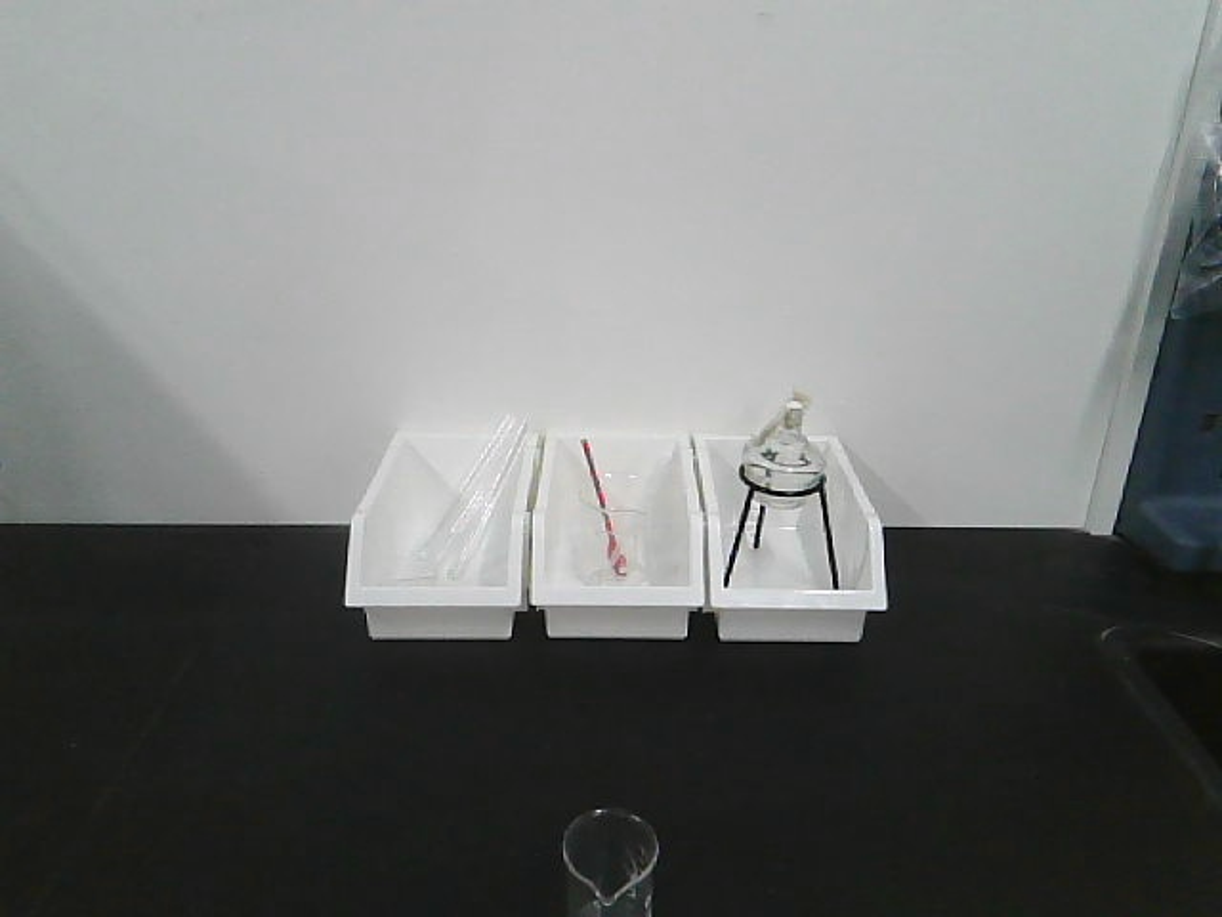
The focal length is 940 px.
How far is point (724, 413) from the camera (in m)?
0.998
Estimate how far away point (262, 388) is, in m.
0.994
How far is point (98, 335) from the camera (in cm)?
96.8
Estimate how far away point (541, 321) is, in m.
0.963
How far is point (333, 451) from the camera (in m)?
1.025
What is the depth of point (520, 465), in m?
0.971
